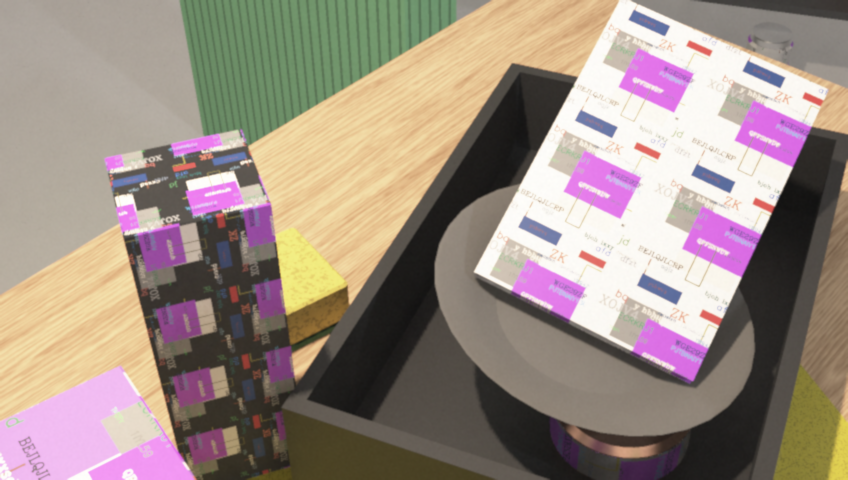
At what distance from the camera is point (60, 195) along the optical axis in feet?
6.802

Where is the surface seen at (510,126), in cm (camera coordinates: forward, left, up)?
(88.8, -6.9, 9.0)

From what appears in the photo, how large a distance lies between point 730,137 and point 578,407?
0.666 ft

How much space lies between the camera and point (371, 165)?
91.0 cm

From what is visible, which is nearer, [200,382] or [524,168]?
[200,382]

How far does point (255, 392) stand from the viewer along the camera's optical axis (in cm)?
63.2

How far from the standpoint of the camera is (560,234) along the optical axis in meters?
0.689

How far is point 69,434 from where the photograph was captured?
34.9 centimetres

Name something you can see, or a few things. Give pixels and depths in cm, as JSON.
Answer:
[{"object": "box", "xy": [210, 299], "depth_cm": 57.6}]

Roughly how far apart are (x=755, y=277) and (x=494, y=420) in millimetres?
231

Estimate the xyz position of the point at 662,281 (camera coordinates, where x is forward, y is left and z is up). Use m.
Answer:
(0.678, -0.144, -0.025)

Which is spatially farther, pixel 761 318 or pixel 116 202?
pixel 761 318

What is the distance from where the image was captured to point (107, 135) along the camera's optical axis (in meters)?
2.213

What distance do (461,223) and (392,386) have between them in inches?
4.59

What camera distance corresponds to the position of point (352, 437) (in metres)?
0.613

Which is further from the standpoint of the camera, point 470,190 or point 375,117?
point 375,117

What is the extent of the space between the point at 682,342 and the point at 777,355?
11.2 cm

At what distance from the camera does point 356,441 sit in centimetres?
61.4
